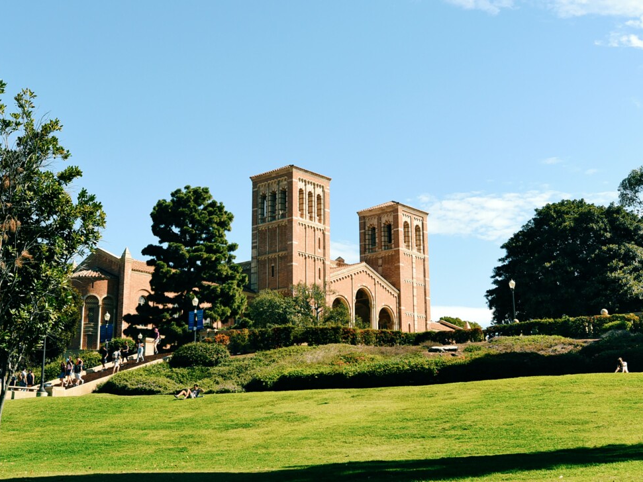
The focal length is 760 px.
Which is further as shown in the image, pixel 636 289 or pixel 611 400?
pixel 636 289

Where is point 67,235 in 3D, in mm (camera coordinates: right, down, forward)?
(-5773, -128, 17336)

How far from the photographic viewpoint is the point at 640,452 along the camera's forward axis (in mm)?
13189

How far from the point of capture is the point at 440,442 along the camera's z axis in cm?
1619

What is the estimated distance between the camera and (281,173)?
67.4m

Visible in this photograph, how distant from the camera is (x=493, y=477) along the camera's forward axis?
11777 millimetres

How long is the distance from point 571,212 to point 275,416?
38184mm

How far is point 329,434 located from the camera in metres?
18.3

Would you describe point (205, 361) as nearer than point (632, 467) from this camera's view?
No

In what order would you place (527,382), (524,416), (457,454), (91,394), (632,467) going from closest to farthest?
(632,467) < (457,454) < (524,416) < (527,382) < (91,394)

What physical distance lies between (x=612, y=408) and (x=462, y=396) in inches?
197

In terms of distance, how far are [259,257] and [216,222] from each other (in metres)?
17.9

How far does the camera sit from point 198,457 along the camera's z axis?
1693 centimetres

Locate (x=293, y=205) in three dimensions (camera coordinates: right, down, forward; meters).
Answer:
(-2.42, -3.08, 66.06)

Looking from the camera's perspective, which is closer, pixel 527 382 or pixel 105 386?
pixel 527 382

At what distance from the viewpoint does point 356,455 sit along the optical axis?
15372 mm

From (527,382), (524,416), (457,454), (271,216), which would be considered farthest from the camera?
(271,216)

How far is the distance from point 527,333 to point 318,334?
11.8 metres

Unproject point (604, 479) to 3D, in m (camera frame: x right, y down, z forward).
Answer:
(4.14, 3.49, 11.00)

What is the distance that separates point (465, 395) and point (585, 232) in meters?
34.2

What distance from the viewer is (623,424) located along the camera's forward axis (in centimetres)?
1645

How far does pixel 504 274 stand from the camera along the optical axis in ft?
189

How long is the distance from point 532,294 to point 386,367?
90.9 feet
